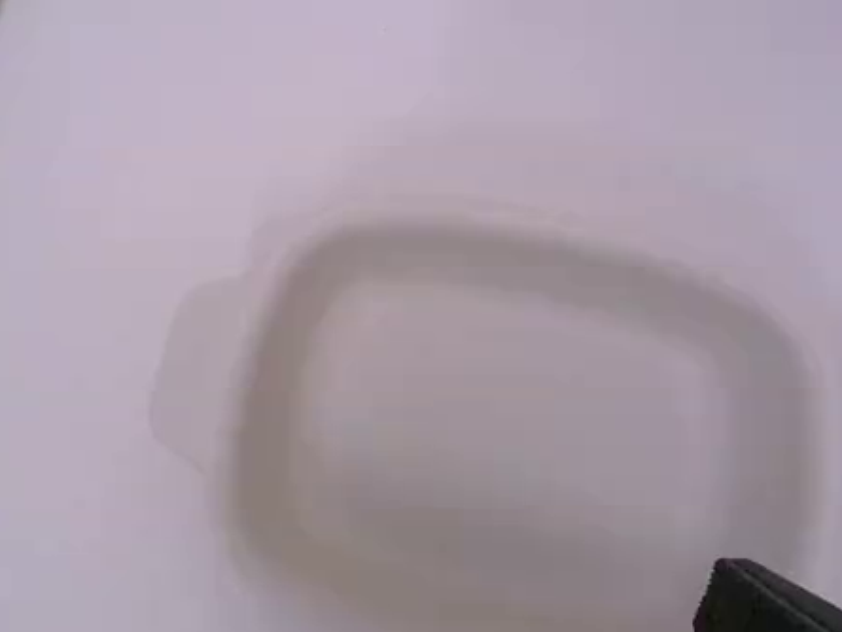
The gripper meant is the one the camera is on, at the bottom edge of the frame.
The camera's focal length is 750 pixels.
tool tip to the white oblong dish located at 513,422 along axis:
6.3 inches
the white oblong dish located at 513,422 lateral offset from the fingertips:
2.4 inches right
